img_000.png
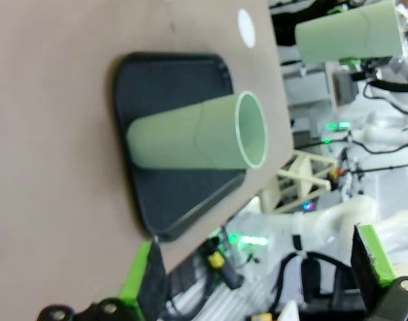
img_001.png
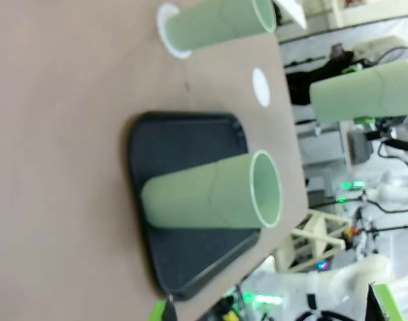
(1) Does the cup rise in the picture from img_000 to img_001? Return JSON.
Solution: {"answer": "no"}
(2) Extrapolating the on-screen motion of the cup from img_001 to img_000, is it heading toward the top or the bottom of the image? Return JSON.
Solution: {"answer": "the top"}
